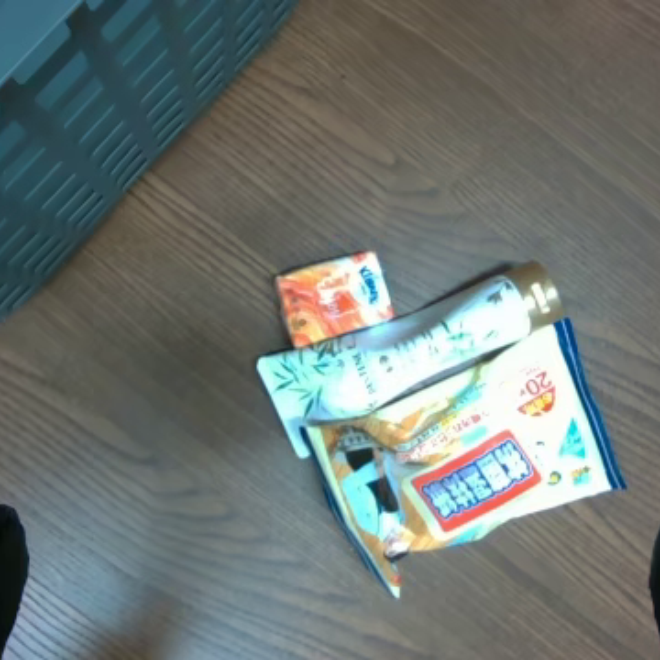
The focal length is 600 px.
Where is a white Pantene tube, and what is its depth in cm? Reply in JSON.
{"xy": [330, 378], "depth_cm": 41.1}
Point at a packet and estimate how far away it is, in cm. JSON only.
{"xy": [484, 450], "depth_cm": 42.1}
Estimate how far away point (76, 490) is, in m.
0.426
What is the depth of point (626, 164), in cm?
46.8
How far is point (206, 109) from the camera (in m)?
0.440
